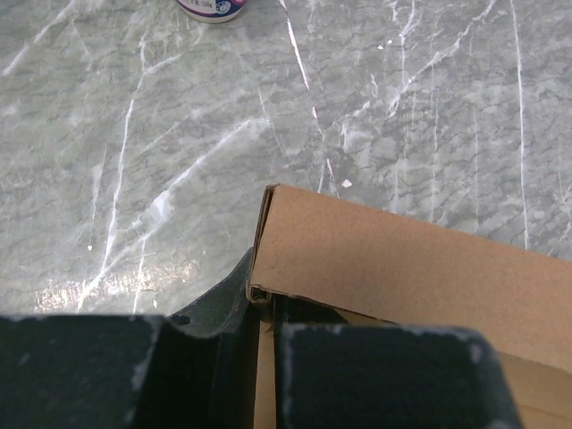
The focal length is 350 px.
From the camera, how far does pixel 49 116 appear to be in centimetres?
21.6

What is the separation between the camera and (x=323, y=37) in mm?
268

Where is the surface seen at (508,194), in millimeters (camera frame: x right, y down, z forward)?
(167, -17, 260)

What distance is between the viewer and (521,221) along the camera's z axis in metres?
0.256

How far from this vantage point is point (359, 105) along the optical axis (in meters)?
0.257

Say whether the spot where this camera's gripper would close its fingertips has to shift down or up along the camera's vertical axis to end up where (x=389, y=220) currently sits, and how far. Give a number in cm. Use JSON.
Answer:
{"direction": "up", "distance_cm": 1.7}

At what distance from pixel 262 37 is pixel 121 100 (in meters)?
0.111

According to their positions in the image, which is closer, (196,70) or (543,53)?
(196,70)

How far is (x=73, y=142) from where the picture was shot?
21.5 cm

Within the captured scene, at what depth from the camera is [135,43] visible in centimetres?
23.9

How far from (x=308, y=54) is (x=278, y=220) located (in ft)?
0.701

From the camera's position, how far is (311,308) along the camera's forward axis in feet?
0.281

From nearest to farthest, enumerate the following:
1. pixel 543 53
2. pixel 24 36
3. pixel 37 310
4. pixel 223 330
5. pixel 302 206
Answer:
pixel 223 330
pixel 302 206
pixel 37 310
pixel 24 36
pixel 543 53

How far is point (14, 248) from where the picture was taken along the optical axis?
0.639 ft

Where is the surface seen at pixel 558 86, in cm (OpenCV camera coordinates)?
(23.5, -11.2, 29.7)

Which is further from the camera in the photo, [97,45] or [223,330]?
[97,45]

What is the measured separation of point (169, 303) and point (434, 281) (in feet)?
0.528

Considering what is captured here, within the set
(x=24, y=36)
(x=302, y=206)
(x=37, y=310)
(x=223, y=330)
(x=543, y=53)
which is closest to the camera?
(x=223, y=330)

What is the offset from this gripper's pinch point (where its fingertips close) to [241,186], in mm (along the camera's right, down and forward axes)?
(-22, -37, 77)

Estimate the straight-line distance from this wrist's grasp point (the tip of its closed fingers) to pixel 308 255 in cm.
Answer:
6.7

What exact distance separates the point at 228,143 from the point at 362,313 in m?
0.177

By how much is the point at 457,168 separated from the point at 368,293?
215 millimetres

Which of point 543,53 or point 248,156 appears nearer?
point 248,156

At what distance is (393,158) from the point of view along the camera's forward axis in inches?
9.88

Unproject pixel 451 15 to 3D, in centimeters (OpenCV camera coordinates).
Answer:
(14.3, -17.3, 29.7)

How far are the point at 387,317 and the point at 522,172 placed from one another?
25.5 centimetres

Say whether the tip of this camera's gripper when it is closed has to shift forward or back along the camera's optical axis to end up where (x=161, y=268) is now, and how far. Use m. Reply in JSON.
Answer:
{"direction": "forward", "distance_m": 0.056}
